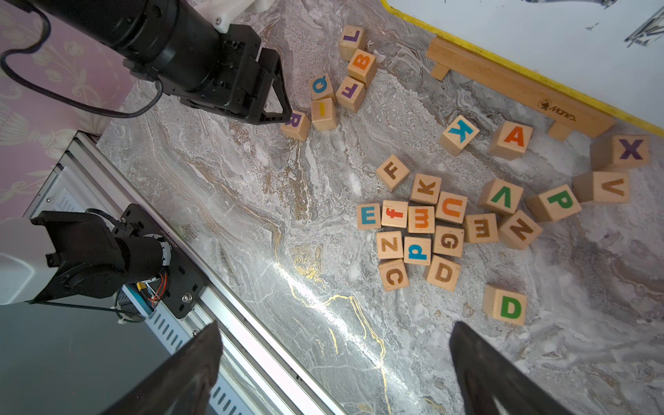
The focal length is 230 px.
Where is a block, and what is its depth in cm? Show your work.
Location: (503, 306)
Edges: (499, 320), (509, 291)
Span in pixels = sqrt((509 - 499)**2 + (320 - 291)**2) = 31 px
Physical span ~ 3.1 cm
Distance from the camera = focal length * physical span / span in pixels = 230 * 3.1 / 31 = 23.0 cm
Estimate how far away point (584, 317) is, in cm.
25.3
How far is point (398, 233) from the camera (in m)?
0.277
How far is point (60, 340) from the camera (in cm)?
40.3
